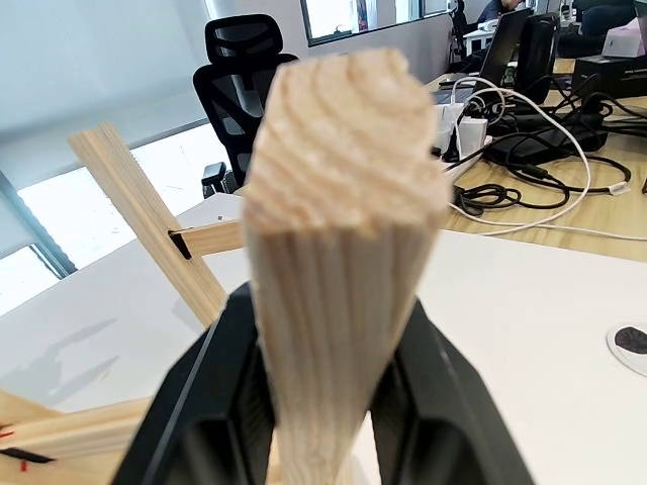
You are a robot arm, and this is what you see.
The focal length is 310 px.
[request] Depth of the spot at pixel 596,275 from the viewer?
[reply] The camera is 316 mm from the spot at pixel 596,275.
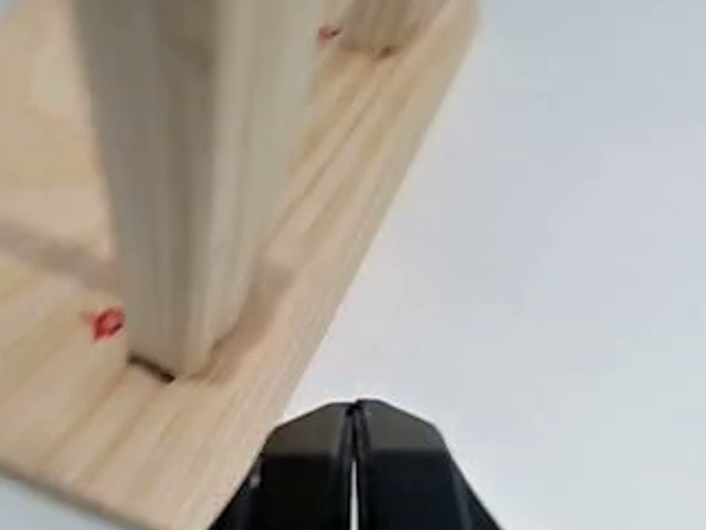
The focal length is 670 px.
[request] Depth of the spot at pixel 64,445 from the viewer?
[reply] The camera is 134 mm from the spot at pixel 64,445.
